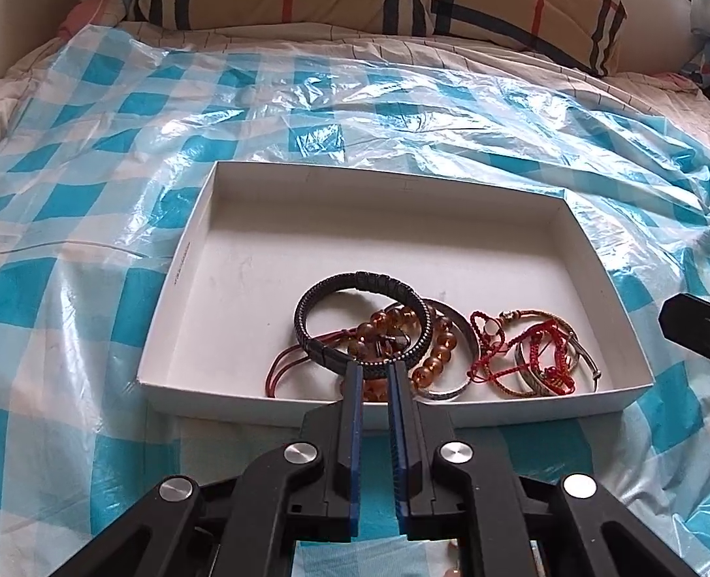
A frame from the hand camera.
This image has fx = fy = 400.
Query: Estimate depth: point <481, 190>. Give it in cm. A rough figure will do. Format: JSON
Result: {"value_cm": 30}
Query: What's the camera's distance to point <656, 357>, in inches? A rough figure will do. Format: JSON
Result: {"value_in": 9}
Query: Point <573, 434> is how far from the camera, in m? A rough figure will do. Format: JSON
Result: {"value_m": 0.20}
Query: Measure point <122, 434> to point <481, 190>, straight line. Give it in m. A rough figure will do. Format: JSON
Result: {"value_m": 0.30}
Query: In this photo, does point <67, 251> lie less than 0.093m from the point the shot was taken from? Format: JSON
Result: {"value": false}
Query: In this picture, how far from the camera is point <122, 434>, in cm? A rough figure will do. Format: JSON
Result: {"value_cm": 18}
